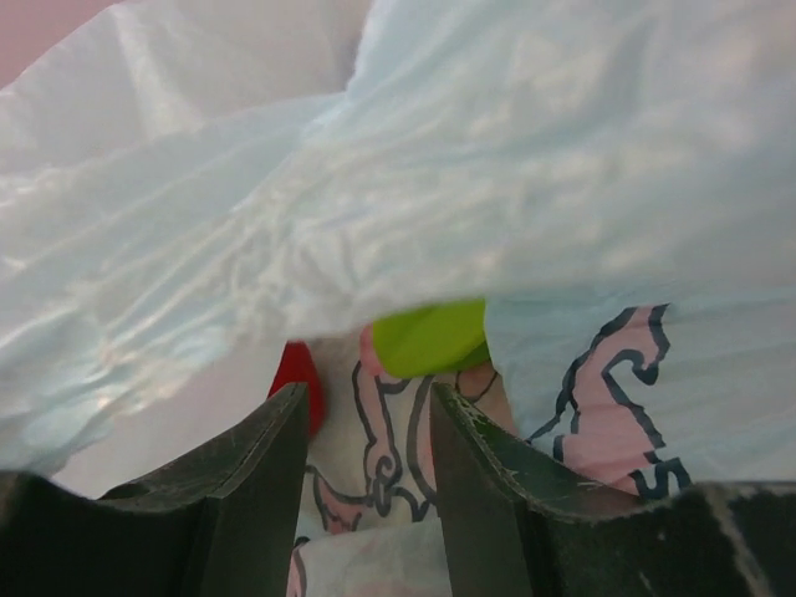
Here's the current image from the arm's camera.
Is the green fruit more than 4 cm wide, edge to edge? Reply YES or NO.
NO

